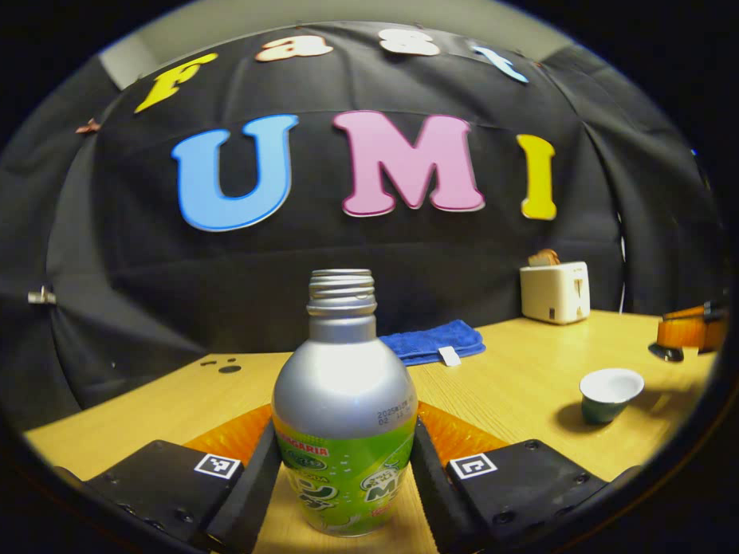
- What's the depth to the spot at (237, 226)? I need it in inches.
- 19.0 inches
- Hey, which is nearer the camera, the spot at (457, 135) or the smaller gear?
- Smaller gear not visible
